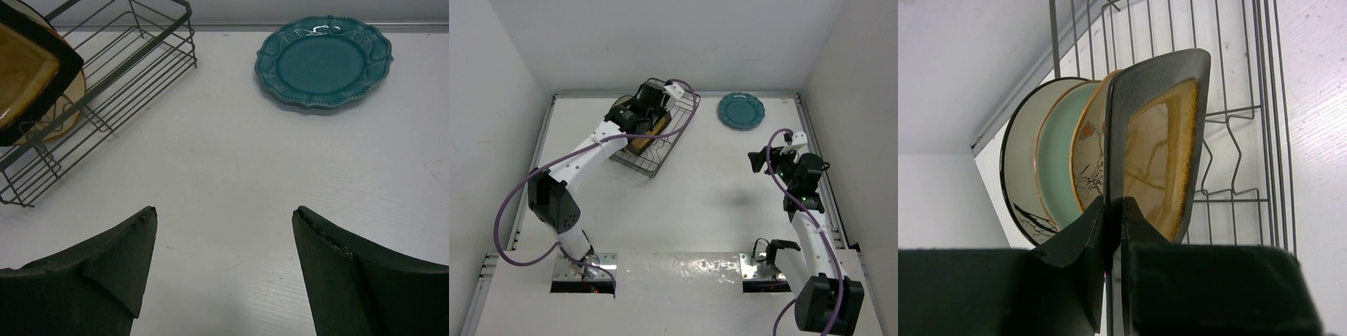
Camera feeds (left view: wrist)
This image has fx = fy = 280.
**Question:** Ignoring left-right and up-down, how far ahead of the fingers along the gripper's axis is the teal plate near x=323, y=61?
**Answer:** about 33.7 centimeters

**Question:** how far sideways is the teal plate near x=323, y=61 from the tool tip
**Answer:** right: 15.6 centimeters

